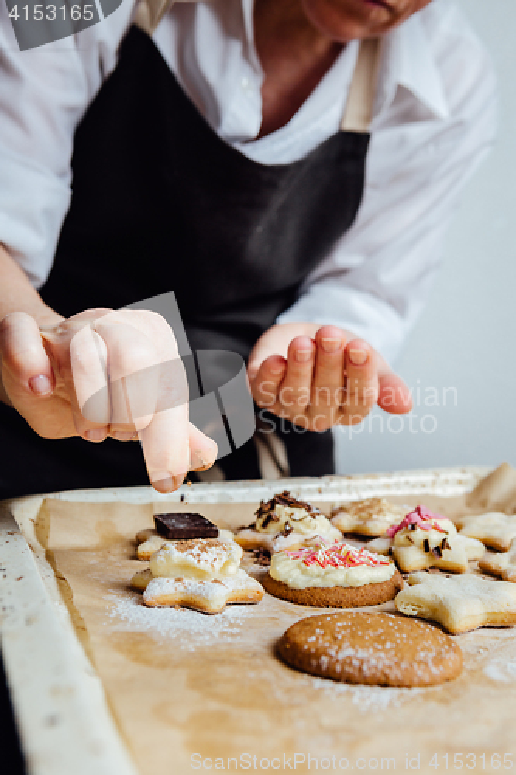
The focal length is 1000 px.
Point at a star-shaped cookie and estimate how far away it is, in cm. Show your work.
Position in the image: (197, 577)
Edge pixels: (134, 575), (261, 585)
Size in pixels = sqrt((261 - 134)^2 + (585 - 575)^2) = 127 px
True size: about 6.3 cm
Distance from the camera = focal length * true size / size in pixels = 1000 * 6.3 / 127 = 49.6 cm
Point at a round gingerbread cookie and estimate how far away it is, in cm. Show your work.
Position in the image: (371, 650)
Edge pixels: (279, 640), (462, 657)
Size in pixels = sqrt((462 - 279)^2 + (657 - 640)^2) = 184 px
True size: about 7.8 cm
Distance from the camera = focal length * true size / size in pixels = 1000 * 7.8 / 184 = 42.4 cm
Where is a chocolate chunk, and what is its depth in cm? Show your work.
Position in the image: (185, 526)
Edge pixels: (154, 521), (217, 529)
Size in pixels = sqrt((217 - 154)^2 + (529 - 521)^2) = 64 px
True size: about 3.4 cm
Distance from the camera = focal length * true size / size in pixels = 1000 * 3.4 / 64 = 53.1 cm
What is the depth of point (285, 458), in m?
0.698
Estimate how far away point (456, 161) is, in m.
0.709
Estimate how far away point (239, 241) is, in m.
0.642
